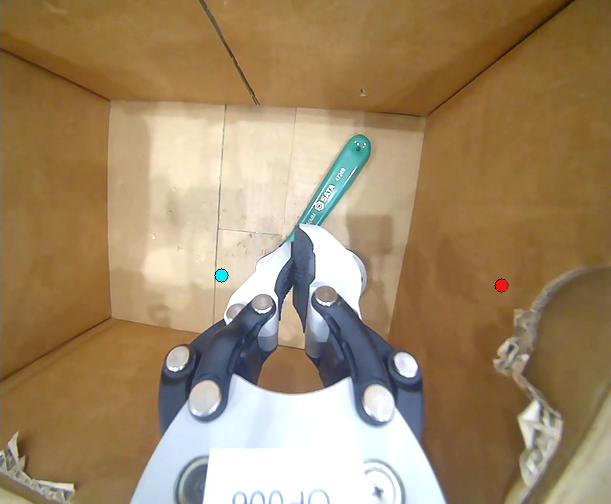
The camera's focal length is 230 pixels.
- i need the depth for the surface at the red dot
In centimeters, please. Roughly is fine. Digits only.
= 9
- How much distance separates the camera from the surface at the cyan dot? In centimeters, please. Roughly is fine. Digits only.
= 22
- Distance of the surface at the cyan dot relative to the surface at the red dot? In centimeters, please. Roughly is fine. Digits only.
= 21
